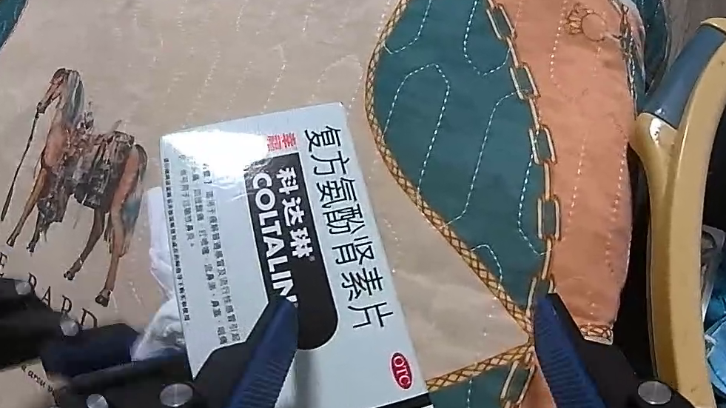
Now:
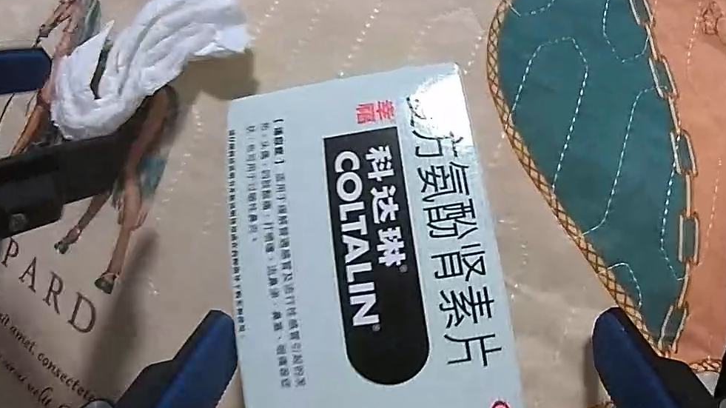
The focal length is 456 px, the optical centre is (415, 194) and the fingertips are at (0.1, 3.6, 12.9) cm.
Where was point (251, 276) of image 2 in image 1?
[192, 274]
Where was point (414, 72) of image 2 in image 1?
[310, 110]
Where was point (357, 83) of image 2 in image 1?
[265, 119]
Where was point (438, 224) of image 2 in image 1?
[335, 224]
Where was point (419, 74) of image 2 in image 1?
[314, 111]
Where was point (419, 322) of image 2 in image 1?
[327, 298]
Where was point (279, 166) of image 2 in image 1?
[208, 185]
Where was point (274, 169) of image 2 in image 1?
[204, 188]
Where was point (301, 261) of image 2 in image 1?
[231, 259]
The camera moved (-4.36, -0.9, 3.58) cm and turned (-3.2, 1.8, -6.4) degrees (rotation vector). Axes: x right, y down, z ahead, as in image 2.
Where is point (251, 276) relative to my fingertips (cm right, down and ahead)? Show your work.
Match in image 1: (192, 274)
Lens distortion: too large to triangulate
Depth ≈ 10.9 cm
Right of the camera ≈ -4.1 cm
Down from the camera ≈ 2.1 cm
From the fingertips = (right, down, depth) - fingertips = (-4.1, 2.1, 10.9) - (0.1, 3.6, 12.9) = (-4.2, -1.5, -2.0) cm
Would the fingertips close on that exact spot? no
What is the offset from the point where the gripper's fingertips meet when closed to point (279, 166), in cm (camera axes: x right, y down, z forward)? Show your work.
Match in image 1: (208, 185)
Lens distortion: too large to triangulate
Depth ≈ 11.7 cm
Right of the camera = (x - centre x) * depth / focal length = (279 - 415) * 11.7 / 456 = -3.5 cm
Down from the camera = (y - centre y) * depth / focal length = (166 - 194) * 11.7 / 456 = -0.7 cm
From the fingertips = (right, down, depth) - fingertips = (-3.5, -0.7, 11.7) - (0.1, 3.6, 12.9) = (-3.6, -4.3, -1.2) cm
Would the fingertips close on that exact spot? no
